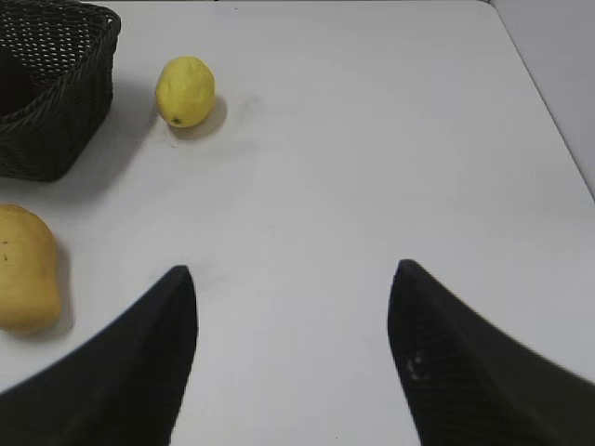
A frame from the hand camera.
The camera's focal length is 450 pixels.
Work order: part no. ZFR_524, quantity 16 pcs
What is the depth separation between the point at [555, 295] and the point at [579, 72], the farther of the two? 99mm
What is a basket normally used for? A basket is normally used for holding or carrying things.
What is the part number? ZFR_524
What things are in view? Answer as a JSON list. ["black basket", "yellow rounded object", "orange-yellow rounded object", "white table", "dark gripper fingers"]
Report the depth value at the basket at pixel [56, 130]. 392mm
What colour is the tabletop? The tabletop is white.
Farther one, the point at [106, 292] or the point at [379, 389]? the point at [106, 292]
